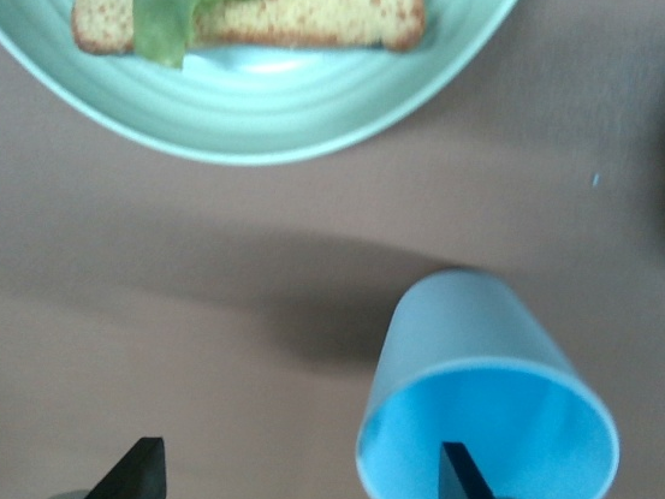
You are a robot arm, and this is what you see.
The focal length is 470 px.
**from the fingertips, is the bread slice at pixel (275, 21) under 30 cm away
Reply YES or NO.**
YES.

